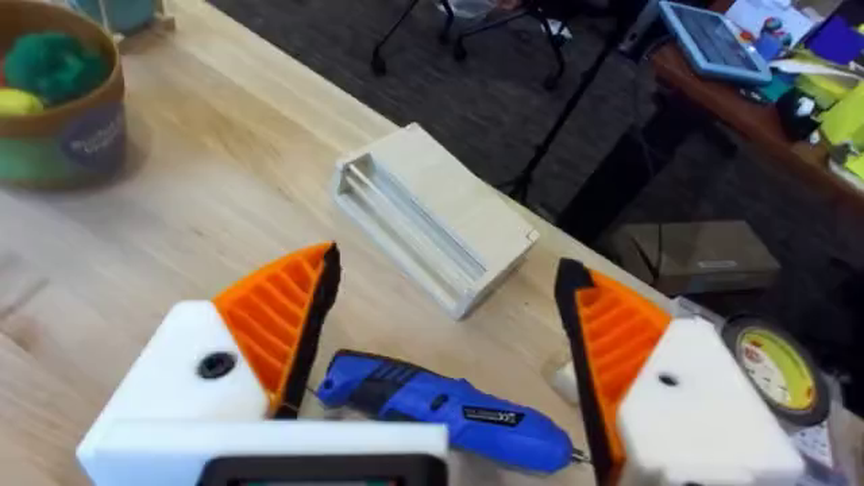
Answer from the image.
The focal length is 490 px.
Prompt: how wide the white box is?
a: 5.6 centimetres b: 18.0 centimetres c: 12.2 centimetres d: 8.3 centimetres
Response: c

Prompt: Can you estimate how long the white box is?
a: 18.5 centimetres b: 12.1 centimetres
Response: a

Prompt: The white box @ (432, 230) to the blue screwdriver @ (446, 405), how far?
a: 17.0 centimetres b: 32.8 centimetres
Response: a

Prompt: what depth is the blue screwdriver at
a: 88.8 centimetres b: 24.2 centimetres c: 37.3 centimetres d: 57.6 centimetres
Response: c

